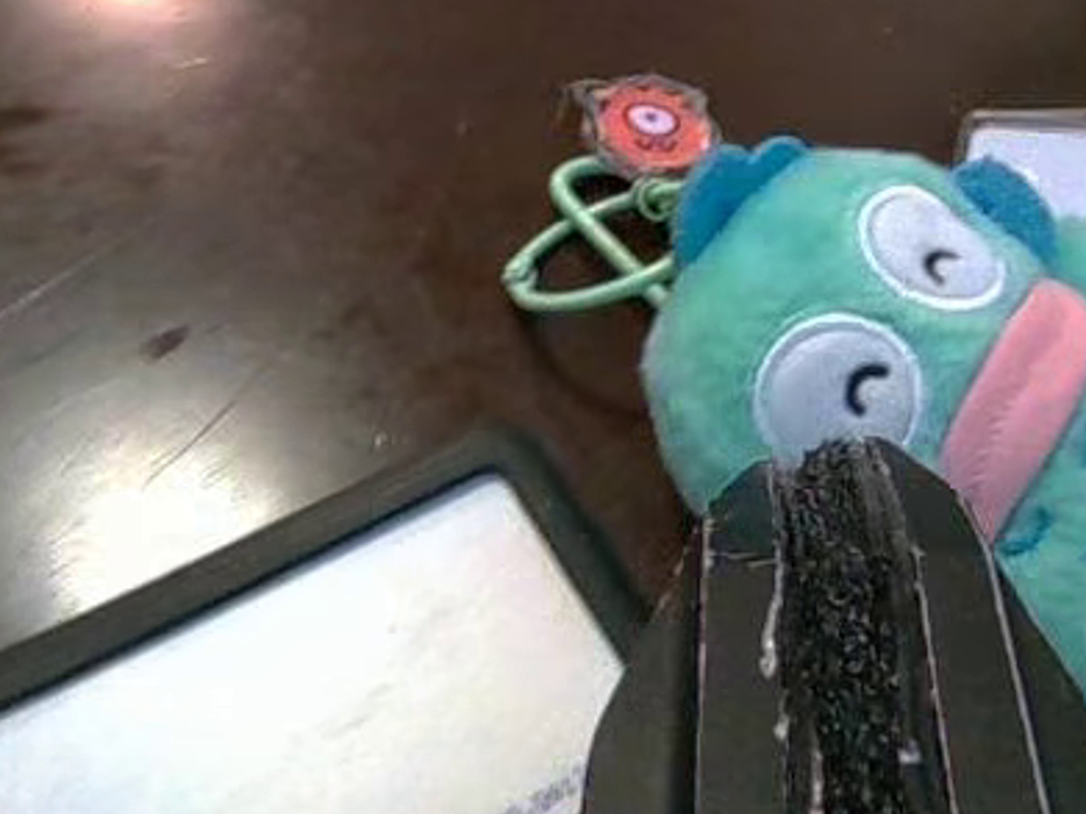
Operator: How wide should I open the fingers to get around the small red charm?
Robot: Approx. 2.6 centimeters.
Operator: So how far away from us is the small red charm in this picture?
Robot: Approx. 21.9 centimeters.
